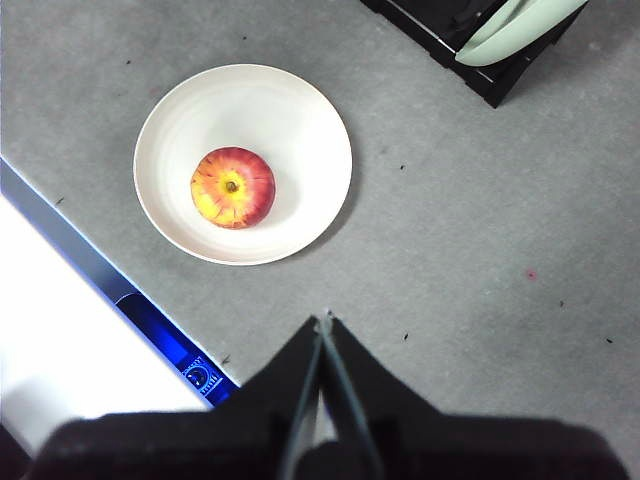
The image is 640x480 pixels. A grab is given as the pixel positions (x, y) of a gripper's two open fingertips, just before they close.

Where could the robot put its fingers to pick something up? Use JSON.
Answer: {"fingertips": [[189, 217], [282, 172]]}

